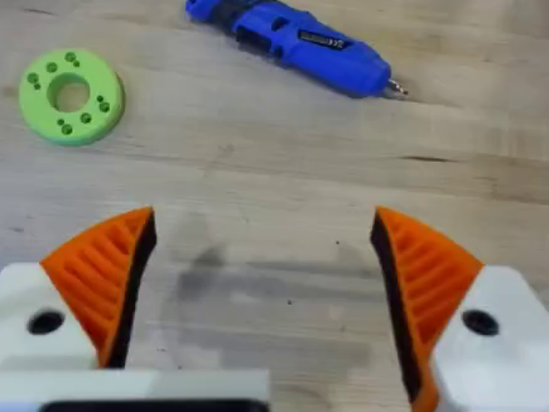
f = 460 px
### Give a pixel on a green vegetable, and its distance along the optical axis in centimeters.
I can't spot any green vegetable.

